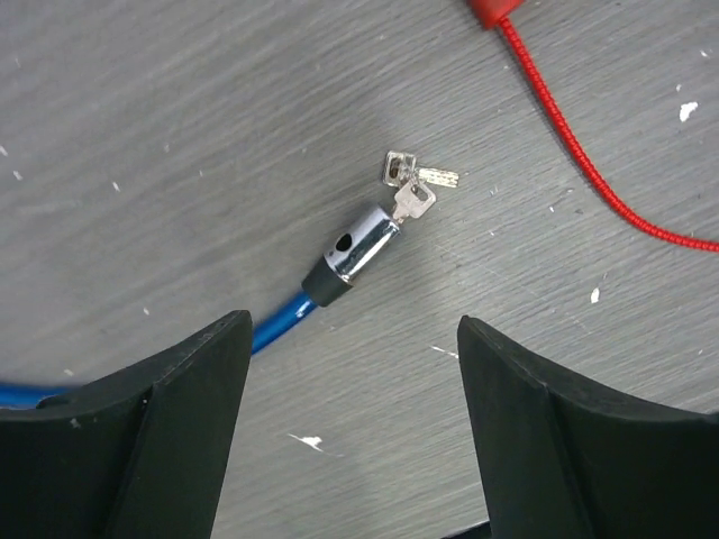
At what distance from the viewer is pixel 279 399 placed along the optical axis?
26.8cm

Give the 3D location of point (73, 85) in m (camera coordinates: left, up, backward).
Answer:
(0.153, 0.099, -0.232)

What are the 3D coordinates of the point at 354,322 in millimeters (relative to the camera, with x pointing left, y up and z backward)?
(3, -30, -256)

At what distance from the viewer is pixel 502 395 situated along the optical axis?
103mm

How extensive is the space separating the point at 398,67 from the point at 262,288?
14.0 cm

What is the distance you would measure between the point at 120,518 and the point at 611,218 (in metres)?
0.25

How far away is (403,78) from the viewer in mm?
227

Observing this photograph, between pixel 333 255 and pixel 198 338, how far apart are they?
4.65 inches

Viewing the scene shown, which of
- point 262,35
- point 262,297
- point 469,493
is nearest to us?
point 262,35

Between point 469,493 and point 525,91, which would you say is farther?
point 469,493

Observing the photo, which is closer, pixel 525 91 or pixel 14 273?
pixel 525 91

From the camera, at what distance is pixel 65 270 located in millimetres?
254

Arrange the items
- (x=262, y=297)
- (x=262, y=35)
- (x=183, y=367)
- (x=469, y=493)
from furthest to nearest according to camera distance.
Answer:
(x=469, y=493) > (x=262, y=297) > (x=262, y=35) > (x=183, y=367)

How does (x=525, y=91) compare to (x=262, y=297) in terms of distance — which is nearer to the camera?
(x=525, y=91)

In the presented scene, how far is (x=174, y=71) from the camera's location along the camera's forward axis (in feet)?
0.75

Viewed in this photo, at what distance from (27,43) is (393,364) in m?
0.26

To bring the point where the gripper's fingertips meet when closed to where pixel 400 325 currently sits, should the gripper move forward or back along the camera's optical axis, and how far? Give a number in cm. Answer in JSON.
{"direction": "forward", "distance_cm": 10.6}

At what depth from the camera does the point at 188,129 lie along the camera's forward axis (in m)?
0.23

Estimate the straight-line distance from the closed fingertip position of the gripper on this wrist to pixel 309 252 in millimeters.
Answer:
106

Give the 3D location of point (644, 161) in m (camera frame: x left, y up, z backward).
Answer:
(-0.152, 0.059, -0.232)

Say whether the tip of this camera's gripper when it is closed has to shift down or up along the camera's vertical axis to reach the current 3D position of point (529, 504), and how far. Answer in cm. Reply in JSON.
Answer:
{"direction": "down", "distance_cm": 3.0}

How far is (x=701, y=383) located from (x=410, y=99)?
23.8 centimetres

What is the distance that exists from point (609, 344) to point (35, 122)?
0.35 meters

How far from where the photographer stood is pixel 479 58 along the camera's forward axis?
0.22 m

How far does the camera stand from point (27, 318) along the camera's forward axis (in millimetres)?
261

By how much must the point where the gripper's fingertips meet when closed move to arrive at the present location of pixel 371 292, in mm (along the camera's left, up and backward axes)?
(-9, 5, -103)

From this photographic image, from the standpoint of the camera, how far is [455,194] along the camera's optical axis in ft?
0.78
